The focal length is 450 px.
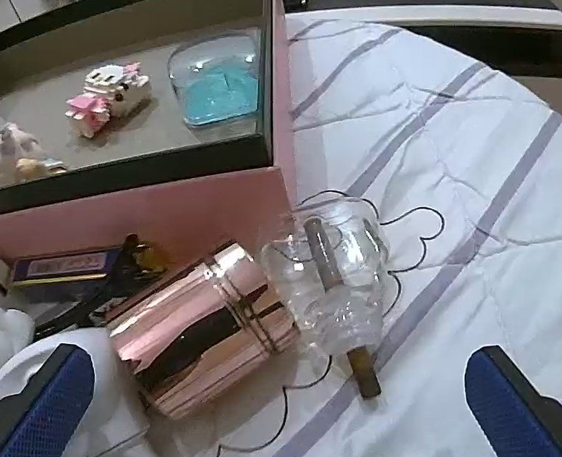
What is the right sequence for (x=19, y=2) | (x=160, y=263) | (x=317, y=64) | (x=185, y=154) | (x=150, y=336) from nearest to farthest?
(x=150, y=336)
(x=185, y=154)
(x=160, y=263)
(x=317, y=64)
(x=19, y=2)

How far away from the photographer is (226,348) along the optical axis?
13.0 cm

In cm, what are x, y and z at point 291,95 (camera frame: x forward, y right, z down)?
(24.6, 0.6, -7.5)

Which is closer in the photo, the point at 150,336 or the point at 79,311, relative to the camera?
the point at 150,336

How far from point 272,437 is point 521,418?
0.086 meters

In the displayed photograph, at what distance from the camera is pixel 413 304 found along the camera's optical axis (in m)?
0.158

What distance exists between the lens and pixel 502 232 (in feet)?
0.553

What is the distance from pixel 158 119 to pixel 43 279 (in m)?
0.123

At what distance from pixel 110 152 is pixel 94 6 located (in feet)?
0.535

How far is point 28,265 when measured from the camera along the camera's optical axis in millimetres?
186

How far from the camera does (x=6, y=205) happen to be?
0.164 meters

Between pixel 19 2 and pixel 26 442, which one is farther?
pixel 19 2

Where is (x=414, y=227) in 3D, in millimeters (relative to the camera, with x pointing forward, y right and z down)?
(179, 55, 0)

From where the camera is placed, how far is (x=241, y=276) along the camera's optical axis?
0.134 metres

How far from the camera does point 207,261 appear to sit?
14.0 centimetres

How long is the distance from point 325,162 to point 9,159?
0.554 feet

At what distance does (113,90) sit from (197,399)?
0.647 feet

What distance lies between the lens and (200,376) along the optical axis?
129 mm

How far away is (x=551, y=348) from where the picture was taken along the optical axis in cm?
13.4

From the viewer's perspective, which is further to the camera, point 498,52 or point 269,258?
point 498,52

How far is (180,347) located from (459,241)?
0.115m

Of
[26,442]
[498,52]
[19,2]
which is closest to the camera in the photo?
[26,442]

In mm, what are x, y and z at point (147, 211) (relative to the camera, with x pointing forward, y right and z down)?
(169, -52, -6)
